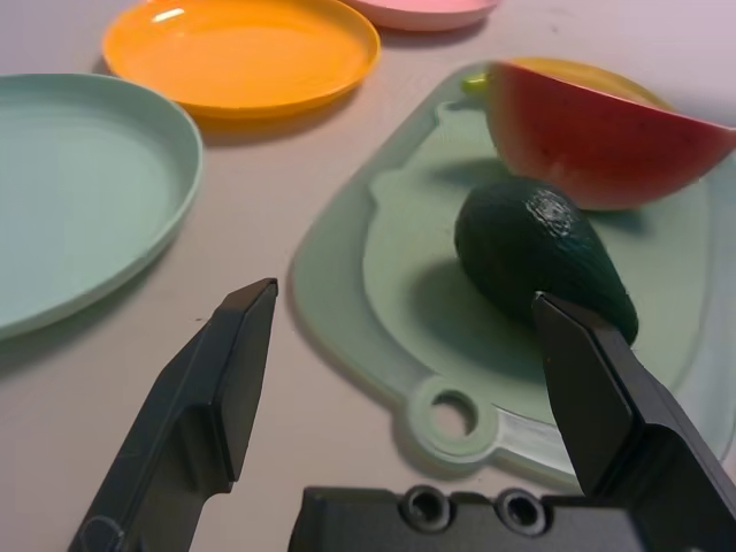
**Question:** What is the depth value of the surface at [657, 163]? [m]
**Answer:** about 0.215 m

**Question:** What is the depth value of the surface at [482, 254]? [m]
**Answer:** about 0.173 m

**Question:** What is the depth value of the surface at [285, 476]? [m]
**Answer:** about 0.156 m

